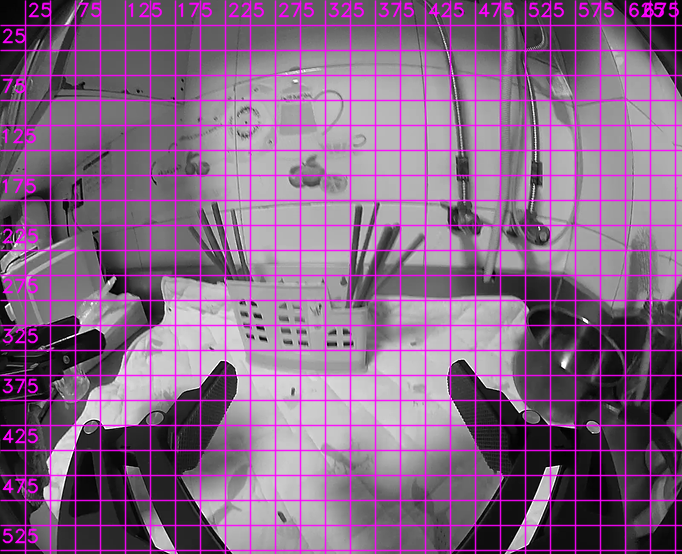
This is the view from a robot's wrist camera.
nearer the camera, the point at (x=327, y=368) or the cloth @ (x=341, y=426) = the cloth @ (x=341, y=426)
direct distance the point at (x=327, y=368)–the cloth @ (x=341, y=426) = 4.0 in
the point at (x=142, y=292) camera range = 20.7 in
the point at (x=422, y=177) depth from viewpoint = 15.2 in
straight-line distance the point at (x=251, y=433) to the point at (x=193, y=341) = 9.7 in
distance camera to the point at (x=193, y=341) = 16.9 in
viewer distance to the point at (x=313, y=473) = 8.7 in
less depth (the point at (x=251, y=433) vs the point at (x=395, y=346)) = the point at (x=251, y=433)
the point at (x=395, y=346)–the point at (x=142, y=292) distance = 23.8 in
